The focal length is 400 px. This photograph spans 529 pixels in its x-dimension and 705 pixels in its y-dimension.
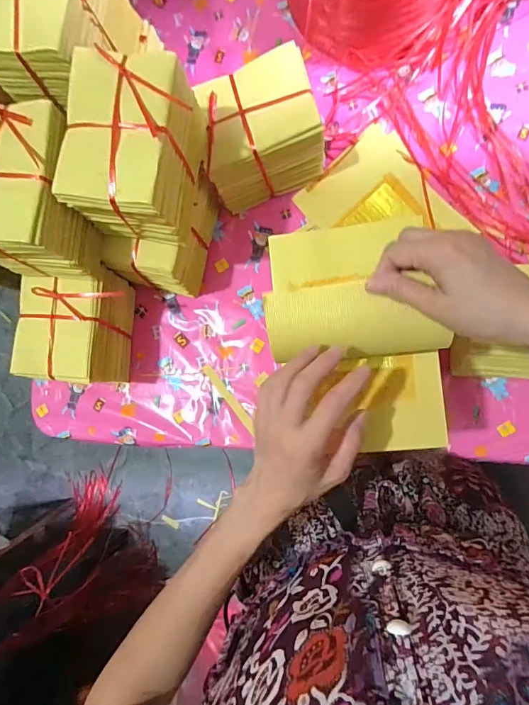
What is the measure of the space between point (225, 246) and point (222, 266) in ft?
0.112

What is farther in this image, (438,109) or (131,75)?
(438,109)

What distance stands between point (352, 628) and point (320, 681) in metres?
0.034

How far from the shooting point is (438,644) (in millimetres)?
204

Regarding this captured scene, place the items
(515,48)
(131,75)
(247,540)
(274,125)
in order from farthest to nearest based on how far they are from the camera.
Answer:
(515,48) > (274,125) > (131,75) > (247,540)

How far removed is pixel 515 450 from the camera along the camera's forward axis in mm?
574

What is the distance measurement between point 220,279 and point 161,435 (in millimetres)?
276

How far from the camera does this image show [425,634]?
0.693 feet

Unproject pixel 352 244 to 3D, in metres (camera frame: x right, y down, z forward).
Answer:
(0.091, -0.111, 0.417)

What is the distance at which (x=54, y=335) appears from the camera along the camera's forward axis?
0.560 meters

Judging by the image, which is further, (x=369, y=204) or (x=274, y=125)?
(x=369, y=204)

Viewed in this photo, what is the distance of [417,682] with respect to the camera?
0.190 m

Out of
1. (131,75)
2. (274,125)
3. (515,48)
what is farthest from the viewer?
(515,48)

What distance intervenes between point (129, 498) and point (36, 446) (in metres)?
0.402

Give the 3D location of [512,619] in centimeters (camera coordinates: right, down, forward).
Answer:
(13.2, 14.2, 20.6)

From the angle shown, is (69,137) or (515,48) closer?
(69,137)

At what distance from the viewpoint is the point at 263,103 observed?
1.764 feet

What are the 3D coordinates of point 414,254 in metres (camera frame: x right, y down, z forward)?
(0.114, -0.074, 0.308)

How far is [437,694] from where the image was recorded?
184 millimetres

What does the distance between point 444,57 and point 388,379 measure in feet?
1.838

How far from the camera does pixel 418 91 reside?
646mm

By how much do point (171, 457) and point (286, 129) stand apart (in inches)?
45.59

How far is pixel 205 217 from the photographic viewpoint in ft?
2.069
